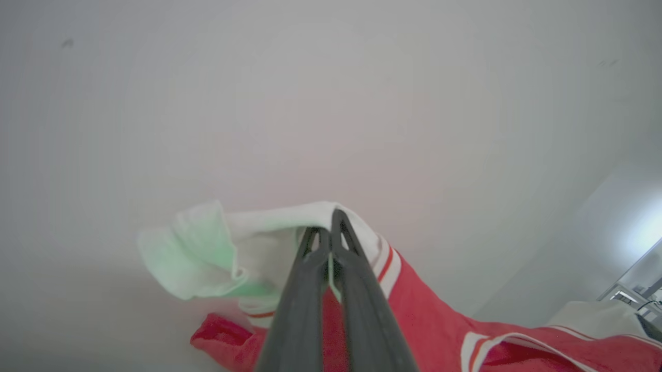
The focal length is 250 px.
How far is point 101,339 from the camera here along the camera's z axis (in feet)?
0.970

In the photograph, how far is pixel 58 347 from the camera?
11.11 inches
